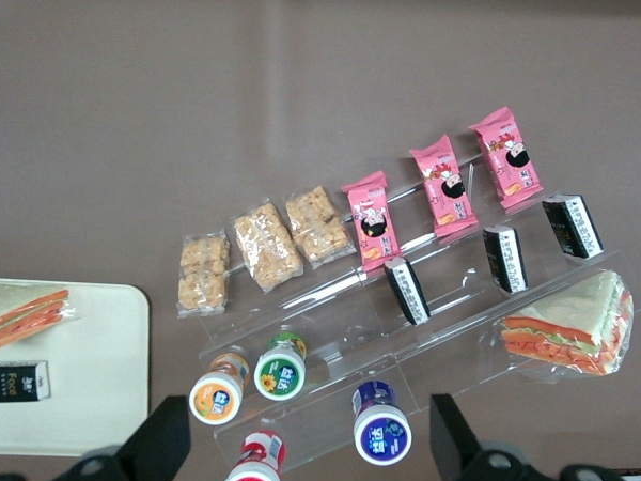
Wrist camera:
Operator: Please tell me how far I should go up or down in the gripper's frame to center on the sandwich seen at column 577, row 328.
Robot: down by 43 mm
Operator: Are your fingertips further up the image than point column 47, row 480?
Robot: yes
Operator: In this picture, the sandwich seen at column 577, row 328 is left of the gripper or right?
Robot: right
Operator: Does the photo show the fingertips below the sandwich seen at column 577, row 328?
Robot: yes
